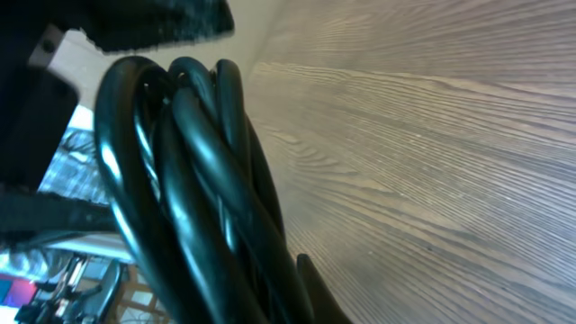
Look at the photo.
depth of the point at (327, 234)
Roughly 43.5 cm
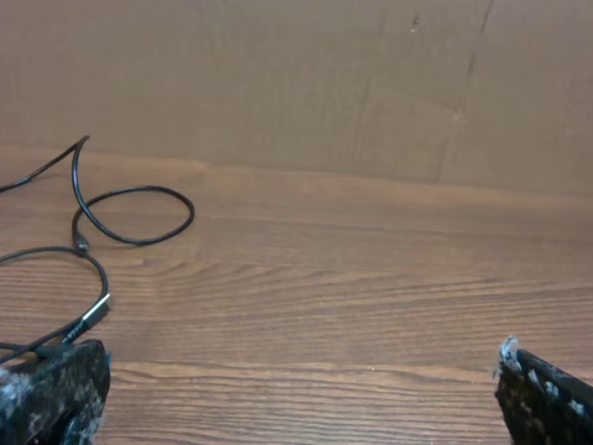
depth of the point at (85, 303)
Roughly 33.2 cm
